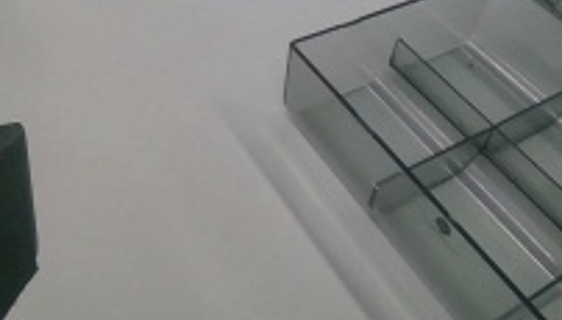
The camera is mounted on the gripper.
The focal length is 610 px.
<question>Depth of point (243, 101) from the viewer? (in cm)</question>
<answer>About 27.4 cm.</answer>
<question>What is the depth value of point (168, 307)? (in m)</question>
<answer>About 0.209 m.</answer>
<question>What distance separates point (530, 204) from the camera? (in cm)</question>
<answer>About 25.4 cm.</answer>
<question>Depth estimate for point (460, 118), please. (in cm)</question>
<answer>About 27.9 cm.</answer>
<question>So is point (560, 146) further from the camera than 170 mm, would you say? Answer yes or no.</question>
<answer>Yes.</answer>
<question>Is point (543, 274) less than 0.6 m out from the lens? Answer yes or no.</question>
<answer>Yes.</answer>
